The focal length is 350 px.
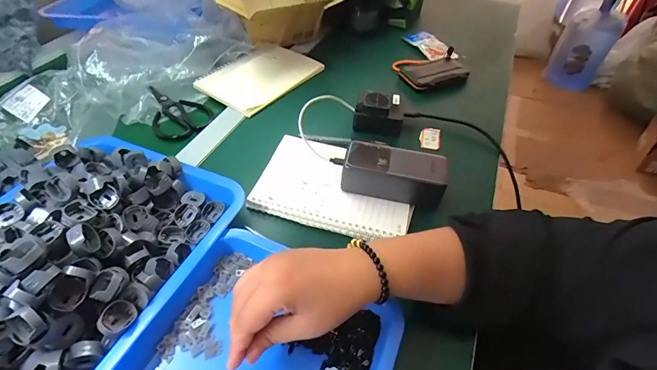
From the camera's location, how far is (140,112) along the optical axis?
1.809ft

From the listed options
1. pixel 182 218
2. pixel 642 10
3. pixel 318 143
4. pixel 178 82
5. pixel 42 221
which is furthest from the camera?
pixel 642 10

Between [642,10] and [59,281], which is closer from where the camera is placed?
[59,281]

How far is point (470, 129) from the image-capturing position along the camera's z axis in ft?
1.809

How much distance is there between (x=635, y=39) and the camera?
1.687 metres

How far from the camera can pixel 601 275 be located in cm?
29.1

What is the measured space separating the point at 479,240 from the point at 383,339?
13.6 centimetres

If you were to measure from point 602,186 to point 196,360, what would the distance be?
5.182 feet

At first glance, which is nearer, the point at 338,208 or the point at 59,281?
the point at 59,281

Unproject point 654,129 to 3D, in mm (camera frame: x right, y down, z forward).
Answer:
(1342, -227, 1454)

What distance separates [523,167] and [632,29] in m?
0.958

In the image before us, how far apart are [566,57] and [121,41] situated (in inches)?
76.08

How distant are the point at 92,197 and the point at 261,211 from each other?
182 millimetres

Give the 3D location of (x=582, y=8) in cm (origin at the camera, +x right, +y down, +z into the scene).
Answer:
(116.2, -80.9, 161.6)

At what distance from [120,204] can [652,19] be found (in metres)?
2.329

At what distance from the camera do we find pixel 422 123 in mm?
565

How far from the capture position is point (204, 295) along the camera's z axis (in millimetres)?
366

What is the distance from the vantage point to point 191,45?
615mm

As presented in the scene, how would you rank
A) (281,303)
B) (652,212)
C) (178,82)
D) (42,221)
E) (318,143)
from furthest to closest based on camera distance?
(652,212), (178,82), (318,143), (42,221), (281,303)

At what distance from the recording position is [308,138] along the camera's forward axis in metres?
0.538

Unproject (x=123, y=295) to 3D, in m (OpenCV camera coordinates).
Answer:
(-0.187, 0.101, 0.321)

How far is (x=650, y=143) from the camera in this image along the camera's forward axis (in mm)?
1461

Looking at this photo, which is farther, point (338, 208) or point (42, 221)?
point (338, 208)
